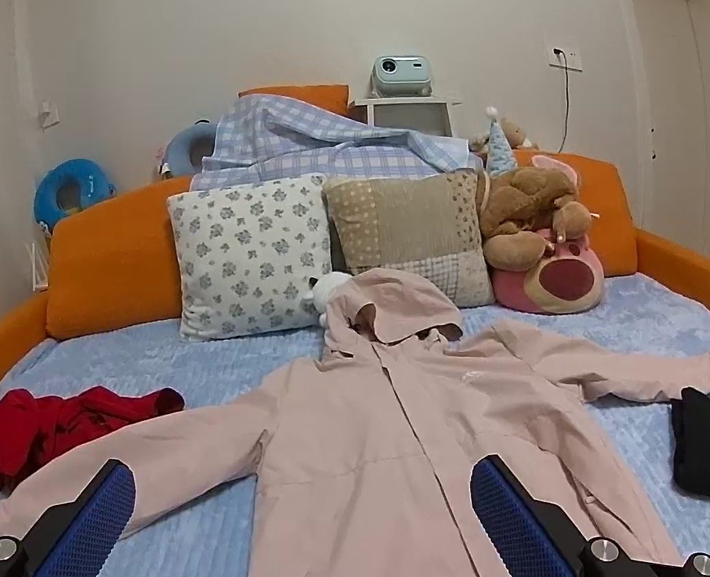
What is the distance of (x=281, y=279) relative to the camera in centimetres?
96.7

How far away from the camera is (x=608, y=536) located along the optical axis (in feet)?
1.04

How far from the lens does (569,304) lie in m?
0.97

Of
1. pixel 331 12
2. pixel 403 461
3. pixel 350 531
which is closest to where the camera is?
pixel 350 531

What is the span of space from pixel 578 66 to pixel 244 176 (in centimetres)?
133.5

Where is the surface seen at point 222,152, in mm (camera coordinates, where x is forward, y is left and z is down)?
(1230, 400, -436)

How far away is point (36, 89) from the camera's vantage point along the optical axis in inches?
46.88

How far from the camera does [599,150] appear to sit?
1.42 m

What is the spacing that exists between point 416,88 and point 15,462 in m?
1.38

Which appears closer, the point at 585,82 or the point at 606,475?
the point at 606,475

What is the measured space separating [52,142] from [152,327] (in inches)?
37.26

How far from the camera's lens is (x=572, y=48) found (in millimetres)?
1288

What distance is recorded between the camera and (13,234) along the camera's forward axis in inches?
47.01

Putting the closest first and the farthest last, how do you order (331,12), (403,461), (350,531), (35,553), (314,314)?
1. (35,553)
2. (350,531)
3. (403,461)
4. (314,314)
5. (331,12)

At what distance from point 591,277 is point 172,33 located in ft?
5.04

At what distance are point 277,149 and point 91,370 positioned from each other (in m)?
0.79

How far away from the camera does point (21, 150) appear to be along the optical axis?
1.19 m

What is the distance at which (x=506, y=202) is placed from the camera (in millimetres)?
999

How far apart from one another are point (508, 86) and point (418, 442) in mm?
1332

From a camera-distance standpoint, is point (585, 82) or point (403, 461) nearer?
point (403, 461)

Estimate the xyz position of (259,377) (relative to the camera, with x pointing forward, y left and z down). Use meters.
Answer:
(0.808, 0.188, 0.176)

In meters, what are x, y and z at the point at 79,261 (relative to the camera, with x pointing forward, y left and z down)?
(1.096, 0.833, -0.109)

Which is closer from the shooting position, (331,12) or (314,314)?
(314,314)
